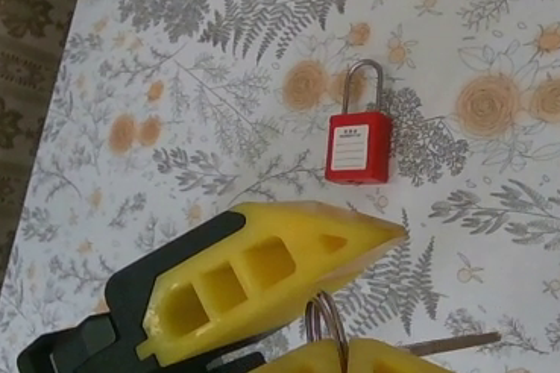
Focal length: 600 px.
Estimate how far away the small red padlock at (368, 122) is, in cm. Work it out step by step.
Physical size ≈ 4.2 cm
Endpoints: (329, 119), (391, 124)
Size in pixels = √((391 - 329)² + (124 - 119)²) = 62 px
Depth = focal length · physical size / size in pixels = 600 · 4.2 / 62 = 40.6 cm
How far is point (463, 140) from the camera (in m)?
0.370
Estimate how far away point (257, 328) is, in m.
0.152
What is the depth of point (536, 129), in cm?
34.6
